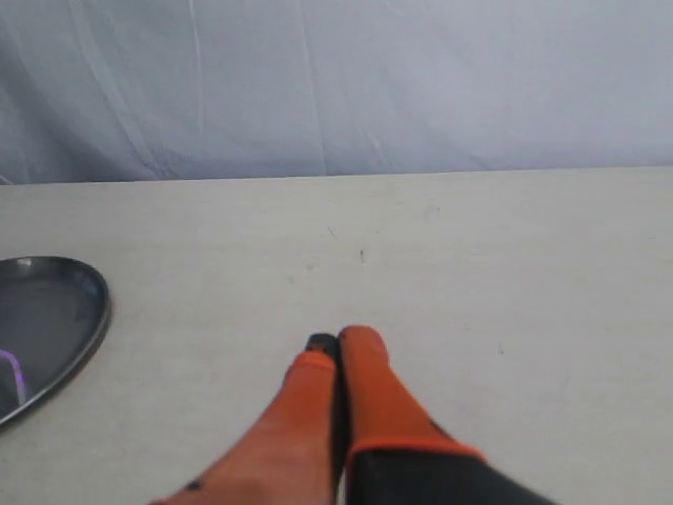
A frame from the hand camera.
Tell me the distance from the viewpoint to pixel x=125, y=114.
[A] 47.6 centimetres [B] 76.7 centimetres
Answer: B
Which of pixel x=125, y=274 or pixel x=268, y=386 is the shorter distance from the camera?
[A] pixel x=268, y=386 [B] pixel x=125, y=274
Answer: A
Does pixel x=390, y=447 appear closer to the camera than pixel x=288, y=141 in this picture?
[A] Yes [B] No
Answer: A
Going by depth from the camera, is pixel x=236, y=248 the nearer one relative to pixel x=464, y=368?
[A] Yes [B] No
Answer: B
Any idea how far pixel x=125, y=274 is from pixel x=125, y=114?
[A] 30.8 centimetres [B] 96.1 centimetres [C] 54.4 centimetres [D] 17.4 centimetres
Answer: A
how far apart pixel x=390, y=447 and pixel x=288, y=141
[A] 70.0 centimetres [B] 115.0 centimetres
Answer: A
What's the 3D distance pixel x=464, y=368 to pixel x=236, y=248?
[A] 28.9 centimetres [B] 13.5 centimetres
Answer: A
